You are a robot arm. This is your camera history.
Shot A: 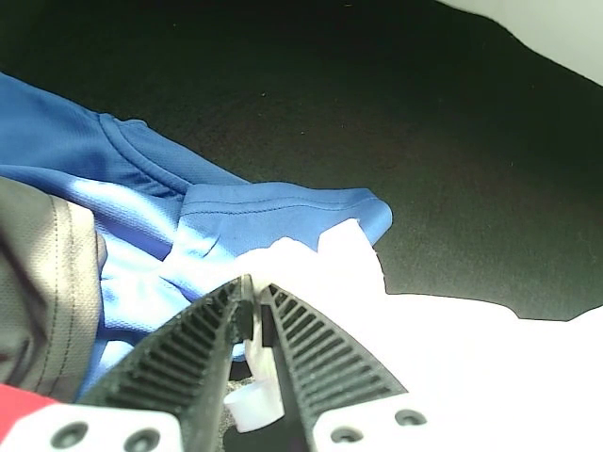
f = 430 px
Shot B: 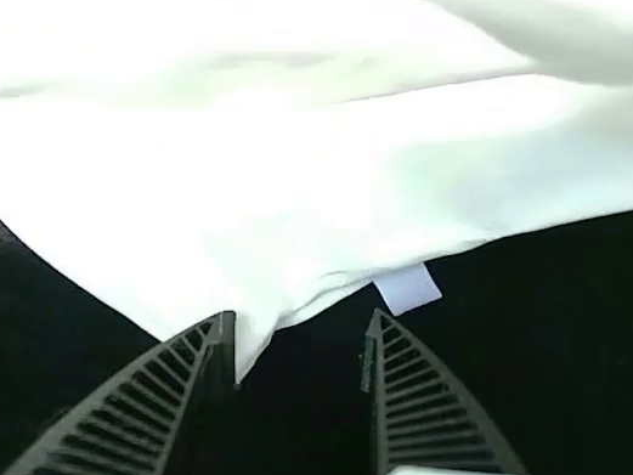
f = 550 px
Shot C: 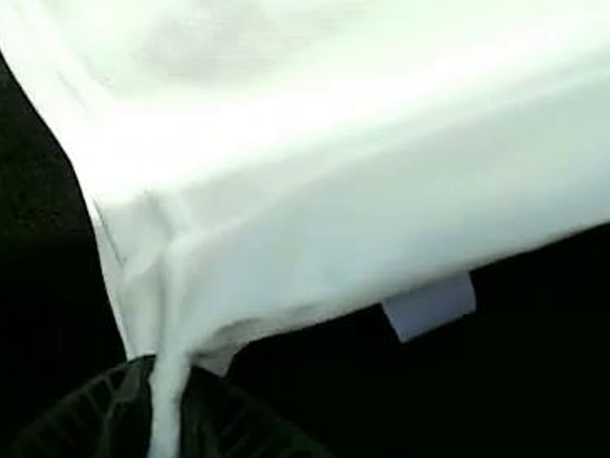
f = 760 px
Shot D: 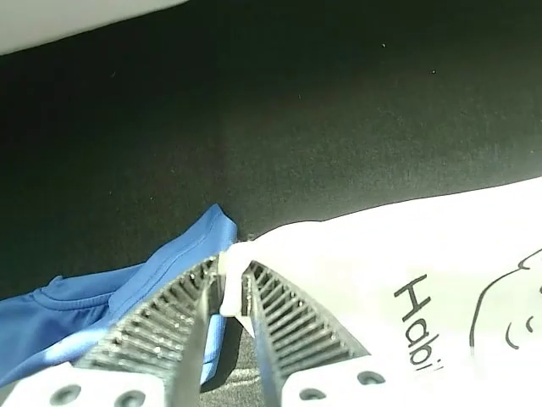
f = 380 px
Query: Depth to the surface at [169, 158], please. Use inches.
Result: 11.7
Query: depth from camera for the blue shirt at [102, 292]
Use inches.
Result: 10.8
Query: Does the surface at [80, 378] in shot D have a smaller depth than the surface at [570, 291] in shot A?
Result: yes
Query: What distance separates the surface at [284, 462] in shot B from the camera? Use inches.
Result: 6.9
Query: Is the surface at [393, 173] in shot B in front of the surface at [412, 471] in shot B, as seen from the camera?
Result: no
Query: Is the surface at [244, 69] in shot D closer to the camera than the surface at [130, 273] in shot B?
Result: no
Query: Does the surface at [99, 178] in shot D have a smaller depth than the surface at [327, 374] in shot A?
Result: no
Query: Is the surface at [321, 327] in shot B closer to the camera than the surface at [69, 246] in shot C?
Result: yes
